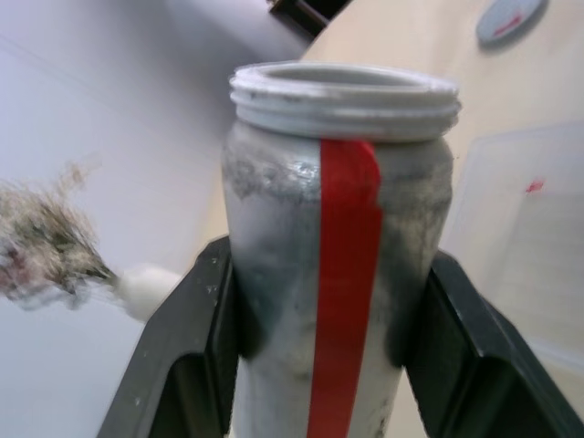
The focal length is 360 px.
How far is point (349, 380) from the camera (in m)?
0.074
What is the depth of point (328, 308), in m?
0.065
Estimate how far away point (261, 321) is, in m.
0.071
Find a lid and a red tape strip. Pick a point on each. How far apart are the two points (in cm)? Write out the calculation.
Lid: at (307, 99), depth: about 5.6 cm
Red tape strip: at (351, 216), depth: about 5.8 cm
Gap across the image: about 2.0 cm
Depth gap = 5.8 - 5.6 = 0.2 cm
Straight-line distance = sqrt(gap across the image^2 + depth gap^2) = sqrt(2.0^2 + 0.2^2) = 2.0 cm
